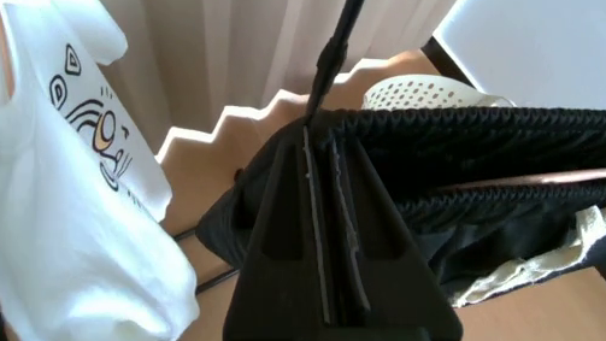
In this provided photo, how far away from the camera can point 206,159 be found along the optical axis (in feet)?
4.342

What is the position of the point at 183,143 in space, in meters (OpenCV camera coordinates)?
(-0.416, -0.092, 1.334)

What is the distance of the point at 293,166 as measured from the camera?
113mm

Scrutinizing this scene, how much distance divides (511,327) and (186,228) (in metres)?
1.071

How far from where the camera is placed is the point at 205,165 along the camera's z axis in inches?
51.61

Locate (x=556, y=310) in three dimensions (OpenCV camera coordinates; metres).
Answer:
(0.825, 0.456, 1.295)

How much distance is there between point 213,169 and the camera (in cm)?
131.1

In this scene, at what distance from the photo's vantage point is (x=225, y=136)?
54.15 inches

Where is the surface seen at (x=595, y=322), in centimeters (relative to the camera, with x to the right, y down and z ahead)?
(94.9, 49.3, 129.2)

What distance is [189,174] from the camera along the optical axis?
1287 millimetres

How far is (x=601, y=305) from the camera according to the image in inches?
51.98

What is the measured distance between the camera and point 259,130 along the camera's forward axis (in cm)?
141.0

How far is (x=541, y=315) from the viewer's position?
128.0cm
